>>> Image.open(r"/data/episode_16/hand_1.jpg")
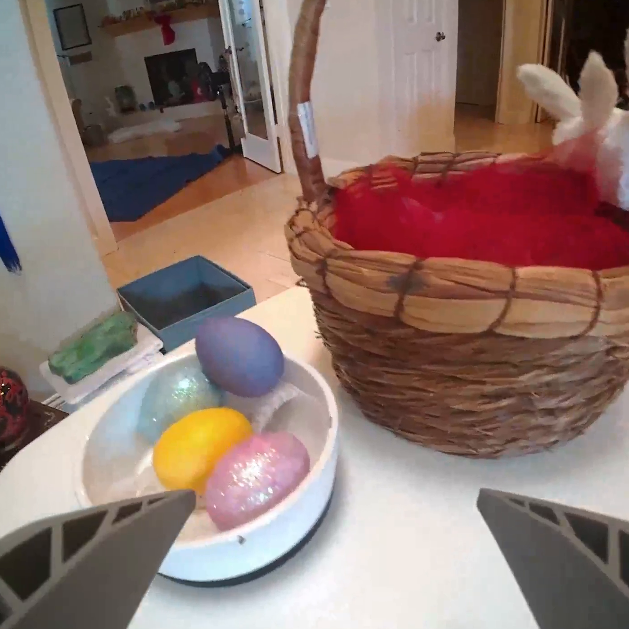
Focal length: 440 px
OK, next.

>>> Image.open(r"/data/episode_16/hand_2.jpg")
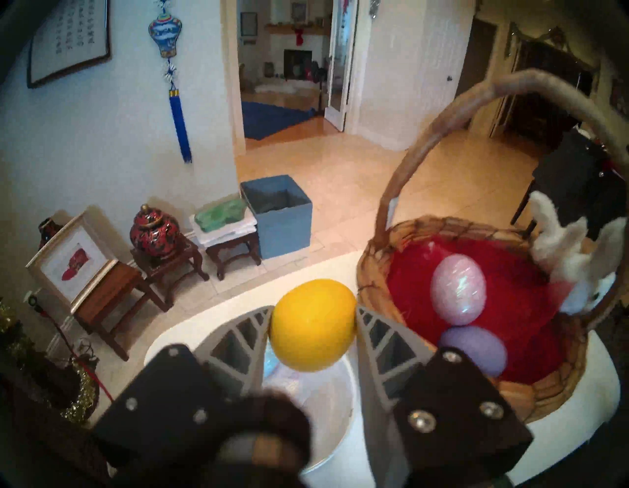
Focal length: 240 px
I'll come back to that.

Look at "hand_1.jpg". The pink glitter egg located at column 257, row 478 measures 36 mm across.
